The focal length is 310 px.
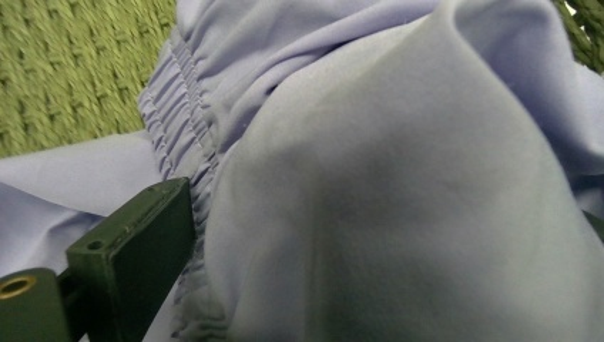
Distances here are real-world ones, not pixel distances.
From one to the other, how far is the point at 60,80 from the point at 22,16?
0.129 feet

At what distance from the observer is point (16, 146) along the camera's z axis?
13.0cm

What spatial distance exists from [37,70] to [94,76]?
0.026m

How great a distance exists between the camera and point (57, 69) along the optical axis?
137 mm

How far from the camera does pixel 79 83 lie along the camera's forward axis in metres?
0.135

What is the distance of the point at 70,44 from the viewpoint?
13.8 centimetres

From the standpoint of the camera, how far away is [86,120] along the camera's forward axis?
131 mm

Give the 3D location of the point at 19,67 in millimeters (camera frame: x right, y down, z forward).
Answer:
(-126, -46, 137)

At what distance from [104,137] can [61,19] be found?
0.068 metres

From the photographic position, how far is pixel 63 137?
13.0 centimetres

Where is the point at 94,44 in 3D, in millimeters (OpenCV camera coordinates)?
(-93, -57, 138)

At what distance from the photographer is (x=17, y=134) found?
13.1 centimetres

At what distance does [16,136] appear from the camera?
13.1cm

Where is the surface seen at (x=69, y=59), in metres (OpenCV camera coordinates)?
(-0.104, -0.050, 0.137)

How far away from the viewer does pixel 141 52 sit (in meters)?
0.136

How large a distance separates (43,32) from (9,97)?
0.109ft
